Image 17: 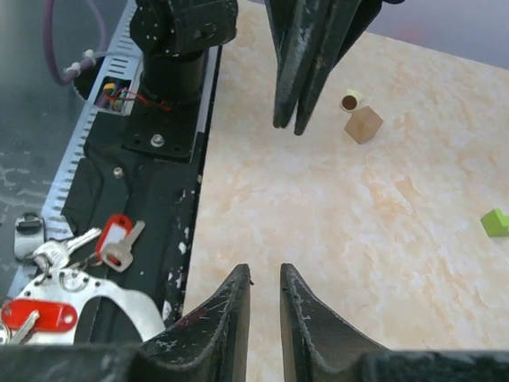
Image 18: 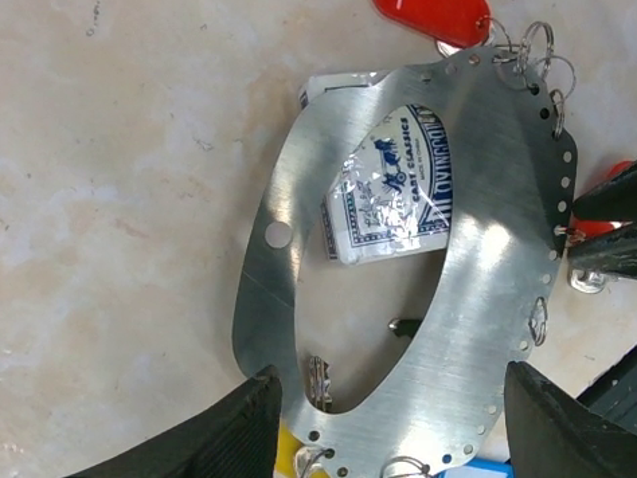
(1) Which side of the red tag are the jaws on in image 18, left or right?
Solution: Left
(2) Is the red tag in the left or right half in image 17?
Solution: Left
